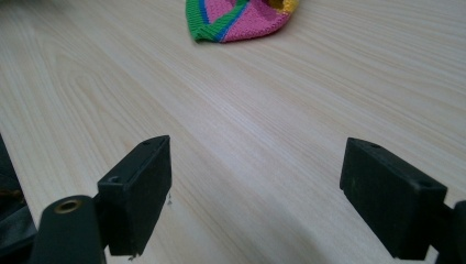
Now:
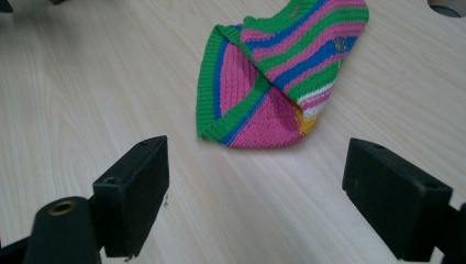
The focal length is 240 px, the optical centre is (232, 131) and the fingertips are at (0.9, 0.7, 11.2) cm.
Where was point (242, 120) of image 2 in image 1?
[231, 21]
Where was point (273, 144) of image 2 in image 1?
[262, 29]
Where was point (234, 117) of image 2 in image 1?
[223, 21]
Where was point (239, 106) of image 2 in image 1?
[225, 16]
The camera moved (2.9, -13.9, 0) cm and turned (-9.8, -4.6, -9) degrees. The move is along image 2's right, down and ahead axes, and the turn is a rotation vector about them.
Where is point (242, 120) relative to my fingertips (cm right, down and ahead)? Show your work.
In image 1: (231, 21)
Lens distortion: small
With the camera's turn undone = (231, 21) rotated by (9.8, 4.6, 9) degrees = (274, -31)
Shift in y = -31 − 120 = -151 px
Pixels from centre = -31 − 131 = -162 px
Depth = (focal length × move down − pixels from centre × move ahead) / shift = (240 × (-13.9) − (-162) × 0) / (-151) = (-3336 − 0) / (-151) = -3336 / (-151) = 22.1 cm
Right of the camera = (x − centre x) × depth / focal length = (242 − 232) × 22.1 / 240 = 0.9 cm
Down from the camera = (y − centre y) × depth / focal length = (120 − 131) × 22.1 / 240 = -1.0 cm
Offset = (right, down, depth) − fingertips = (0.9, -1.0, 22.1) − (0.9, 0.7, 11.2) = (0.0, -1.7, 10.9) cm
Would closing now pinch that exact spot? no
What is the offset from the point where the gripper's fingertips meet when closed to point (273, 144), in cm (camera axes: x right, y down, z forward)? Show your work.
In image 1: (262, 29)
Lens distortion: small
With the camera's turn undone = (262, 29) rotated by (9.8, 4.6, 9) degrees = (306, -17)
Shift in y = -17 − 144 = -161 px
Pixels from centre = -17 − 131 = -148 px
Depth = (focal length × move down − pixels from centre × move ahead) / shift = (240 × (-13.9) − (-148) × 0) / (-161) = (-3336 − 0) / (-161) = -3336 / (-161) = 20.7 cm
Right of the camera = (x − centre x) × depth / focal length = (273 − 232) × 20.7 / 240 = 3.5 cm
Down from the camera = (y − centre y) × depth / focal length = (144 − 131) × 20.7 / 240 = 1.1 cm
Offset = (right, down, depth) − fingertips = (3.5, 1.1, 20.7) − (0.9, 0.7, 11.2) = (2.6, 0.4, 9.5) cm
Would closing now pinch that exact spot? no
